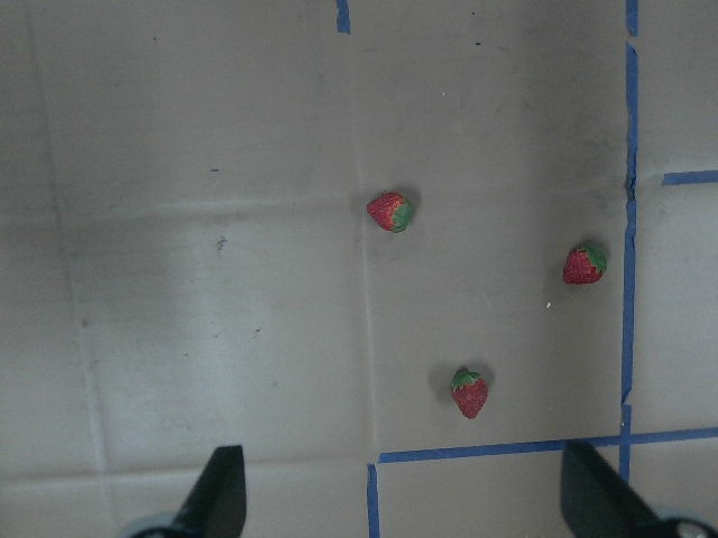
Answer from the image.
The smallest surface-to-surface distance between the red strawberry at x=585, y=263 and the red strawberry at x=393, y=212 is 137 mm.
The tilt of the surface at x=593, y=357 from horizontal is 0°.
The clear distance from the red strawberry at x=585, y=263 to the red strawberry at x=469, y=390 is 109 mm.
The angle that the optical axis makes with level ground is 81°.
